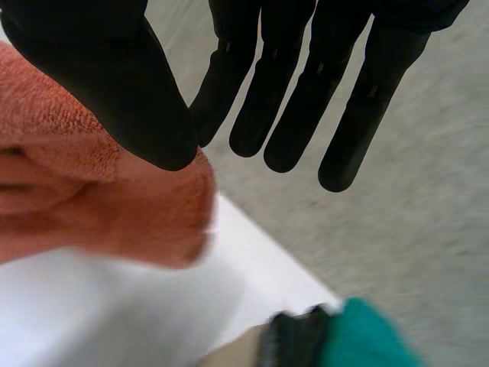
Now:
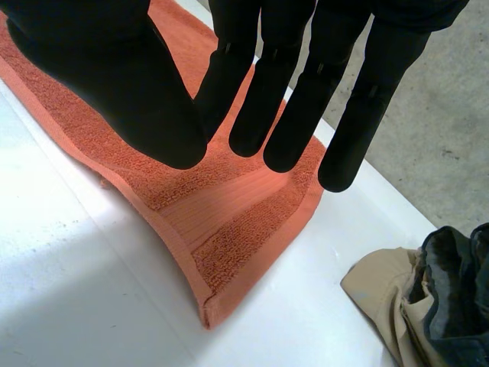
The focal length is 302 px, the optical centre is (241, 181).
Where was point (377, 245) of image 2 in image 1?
[224, 332]
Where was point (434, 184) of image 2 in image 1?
[306, 234]
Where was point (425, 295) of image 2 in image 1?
out of view
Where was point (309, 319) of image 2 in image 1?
out of view
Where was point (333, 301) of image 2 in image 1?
out of view
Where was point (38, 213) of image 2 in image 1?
out of view
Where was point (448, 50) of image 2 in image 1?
hidden
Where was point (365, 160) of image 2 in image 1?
[243, 213]
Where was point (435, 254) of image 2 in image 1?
[272, 343]
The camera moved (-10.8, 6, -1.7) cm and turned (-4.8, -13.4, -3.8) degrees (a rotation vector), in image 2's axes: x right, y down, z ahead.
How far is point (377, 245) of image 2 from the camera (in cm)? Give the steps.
Match in image 1: (224, 332)
Lens distortion: small
Corrected for the turn = (224, 332) rotated by (4.8, 13.4, 3.8) degrees = (286, 304)
Shift in x = 286 − 377 = -91 px
Pixels from centre = 286 − 241 = 45 px
Depth = (focal length × move right − pixels from centre × move ahead) / shift = (302 × (-10.8) − 45 × (-1.7)) / (-91) = (-3261.6 − (-76.5)) / (-91) = -3185.1 / (-91) = 35.0 cm
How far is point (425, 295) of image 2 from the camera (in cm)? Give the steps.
Match in image 1: out of view, so can't triangulate
Depth by eye ≈ 23.1 cm
